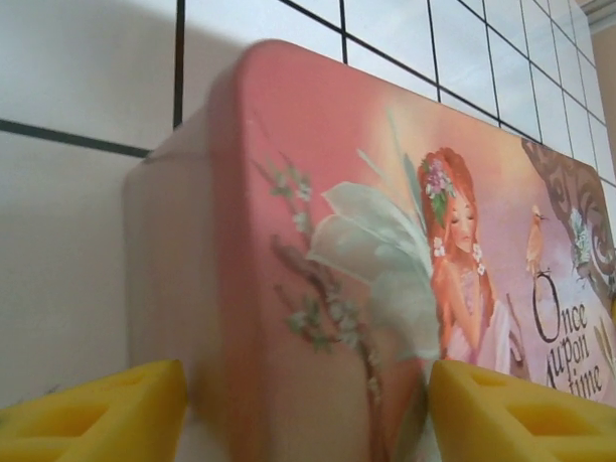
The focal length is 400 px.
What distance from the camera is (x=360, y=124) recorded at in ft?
0.307

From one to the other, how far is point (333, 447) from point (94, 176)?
114 millimetres

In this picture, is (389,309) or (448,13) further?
(448,13)

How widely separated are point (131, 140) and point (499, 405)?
0.456 ft

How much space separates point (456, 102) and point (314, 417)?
0.991 ft

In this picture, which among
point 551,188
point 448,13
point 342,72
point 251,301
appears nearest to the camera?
point 251,301

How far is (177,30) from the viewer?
0.537ft

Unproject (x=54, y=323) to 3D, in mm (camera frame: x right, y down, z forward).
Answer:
(-78, 28, 120)

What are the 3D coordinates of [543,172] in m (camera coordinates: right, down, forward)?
(0.100, -0.025, 0.170)

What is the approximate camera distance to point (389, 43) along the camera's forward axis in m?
0.265

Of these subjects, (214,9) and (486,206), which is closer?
(486,206)

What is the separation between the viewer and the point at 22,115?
0.123 metres

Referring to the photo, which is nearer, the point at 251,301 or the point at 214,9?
the point at 251,301

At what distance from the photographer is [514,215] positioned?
144 millimetres

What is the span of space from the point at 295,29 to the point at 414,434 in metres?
0.197

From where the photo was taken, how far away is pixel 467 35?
35.0 centimetres

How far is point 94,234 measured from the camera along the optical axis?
13.1 cm

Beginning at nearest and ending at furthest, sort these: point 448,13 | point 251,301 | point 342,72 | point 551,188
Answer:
1. point 251,301
2. point 342,72
3. point 551,188
4. point 448,13

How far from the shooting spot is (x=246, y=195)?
7.2 cm

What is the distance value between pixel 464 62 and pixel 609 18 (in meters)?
0.560

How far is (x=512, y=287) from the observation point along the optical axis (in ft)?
0.438

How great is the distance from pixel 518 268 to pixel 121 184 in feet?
0.469

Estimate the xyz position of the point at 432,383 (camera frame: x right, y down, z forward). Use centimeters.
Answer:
(2.9, 3.6, 9.3)
